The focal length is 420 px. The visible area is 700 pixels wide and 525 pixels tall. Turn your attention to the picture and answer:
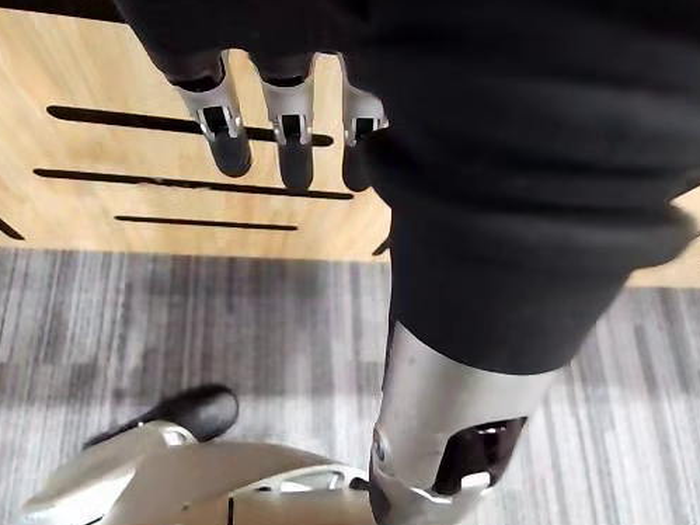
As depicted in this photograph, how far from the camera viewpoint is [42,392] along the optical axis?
1.678ft

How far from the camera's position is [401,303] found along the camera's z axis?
8.2 centimetres

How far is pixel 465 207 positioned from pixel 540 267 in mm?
15

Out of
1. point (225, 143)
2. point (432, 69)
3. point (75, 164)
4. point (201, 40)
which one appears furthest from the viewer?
point (75, 164)

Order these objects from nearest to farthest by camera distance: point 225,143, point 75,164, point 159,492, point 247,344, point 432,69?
point 432,69 < point 225,143 < point 159,492 < point 75,164 < point 247,344

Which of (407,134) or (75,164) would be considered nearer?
(407,134)

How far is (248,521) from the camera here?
0.16 m

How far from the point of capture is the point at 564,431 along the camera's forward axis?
652 millimetres

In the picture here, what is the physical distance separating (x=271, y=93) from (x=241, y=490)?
0.17 metres

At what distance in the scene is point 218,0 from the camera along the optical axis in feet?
0.23

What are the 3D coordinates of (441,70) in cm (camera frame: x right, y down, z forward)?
(1.1, -2.4, 5.6)

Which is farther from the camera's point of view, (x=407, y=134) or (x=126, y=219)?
(x=126, y=219)

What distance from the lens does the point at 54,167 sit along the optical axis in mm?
335

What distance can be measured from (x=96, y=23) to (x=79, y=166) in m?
0.15

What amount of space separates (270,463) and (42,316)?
0.48 m

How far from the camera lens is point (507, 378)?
3.04 inches

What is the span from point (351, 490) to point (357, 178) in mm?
136

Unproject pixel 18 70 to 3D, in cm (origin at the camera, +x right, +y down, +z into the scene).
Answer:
(-18.8, -10.8, 24.2)

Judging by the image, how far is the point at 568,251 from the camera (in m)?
0.06

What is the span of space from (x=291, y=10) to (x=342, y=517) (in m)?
0.16

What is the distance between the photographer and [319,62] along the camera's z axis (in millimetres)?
253

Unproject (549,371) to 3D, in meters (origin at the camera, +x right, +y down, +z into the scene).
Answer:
(0.037, 0.020, 0.078)

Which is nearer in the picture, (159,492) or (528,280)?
(528,280)
